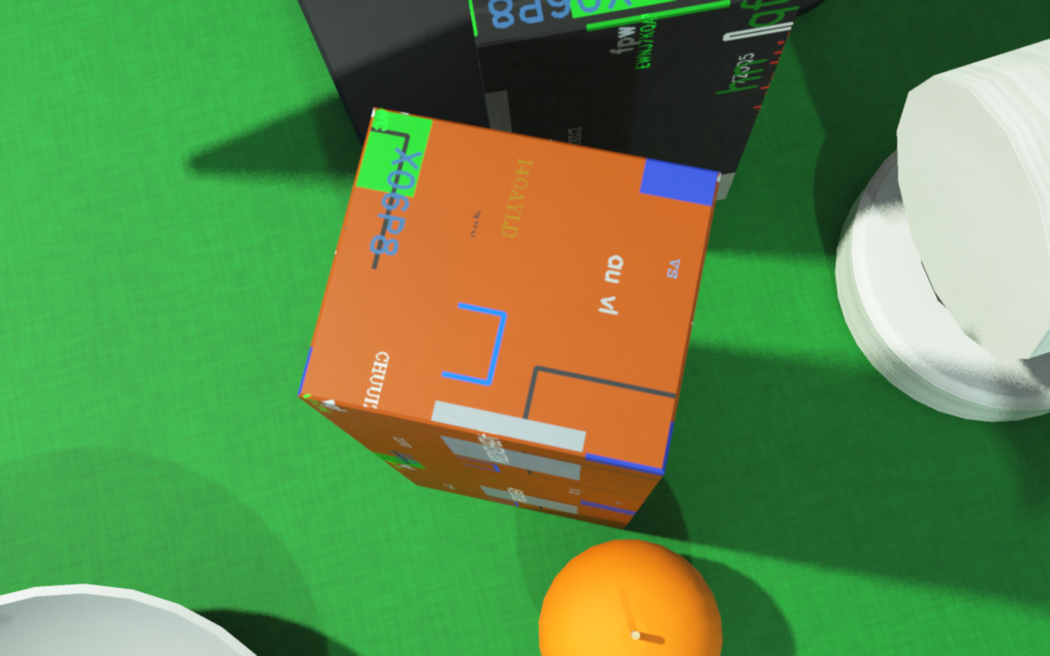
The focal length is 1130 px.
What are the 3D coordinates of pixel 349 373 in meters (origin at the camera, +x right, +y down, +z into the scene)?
(-0.038, 0.010, 0.246)

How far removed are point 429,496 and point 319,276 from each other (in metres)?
0.100

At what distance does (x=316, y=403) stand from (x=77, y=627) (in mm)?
207

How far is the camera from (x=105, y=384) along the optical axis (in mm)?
452

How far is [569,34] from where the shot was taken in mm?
303

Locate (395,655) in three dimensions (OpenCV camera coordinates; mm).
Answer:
(-48, 123, 423)

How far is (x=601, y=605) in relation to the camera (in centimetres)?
36.9

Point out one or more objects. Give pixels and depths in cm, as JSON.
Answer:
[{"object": "box", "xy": [512, 314], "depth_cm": 24.8}]

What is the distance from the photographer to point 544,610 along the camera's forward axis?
38.8 cm

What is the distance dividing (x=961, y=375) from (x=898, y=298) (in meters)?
0.035

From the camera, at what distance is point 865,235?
1.372ft

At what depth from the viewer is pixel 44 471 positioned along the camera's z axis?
0.445 m

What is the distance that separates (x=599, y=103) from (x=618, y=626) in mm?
167

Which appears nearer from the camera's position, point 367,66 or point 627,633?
point 627,633

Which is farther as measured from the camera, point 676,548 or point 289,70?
point 289,70

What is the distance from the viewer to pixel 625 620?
36.6 centimetres

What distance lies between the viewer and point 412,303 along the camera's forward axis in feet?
0.818

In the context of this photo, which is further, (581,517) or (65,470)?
(65,470)
